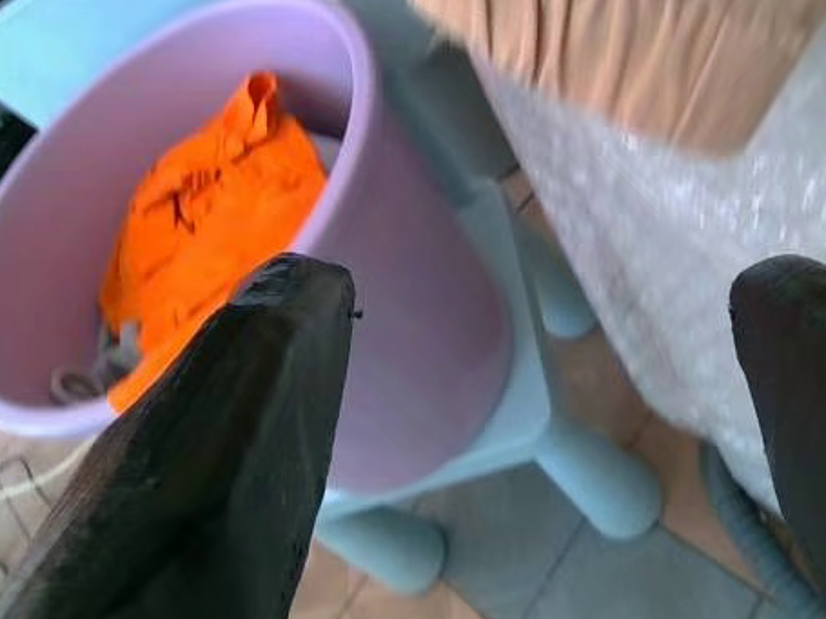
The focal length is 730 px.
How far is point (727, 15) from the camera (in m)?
0.104
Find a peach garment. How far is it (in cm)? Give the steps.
Position in the image: (224, 202)
Edge pixels: (105, 323), (300, 125)
Apparent size = √((300 - 105)² + (323 - 125)²) = 278 px
Real size ≈ 20.4 cm
Depth = focal length × real size / apparent size = 730 × 20.4 / 278 = 53.6 cm
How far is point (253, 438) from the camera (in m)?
0.062
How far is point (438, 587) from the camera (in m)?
0.855
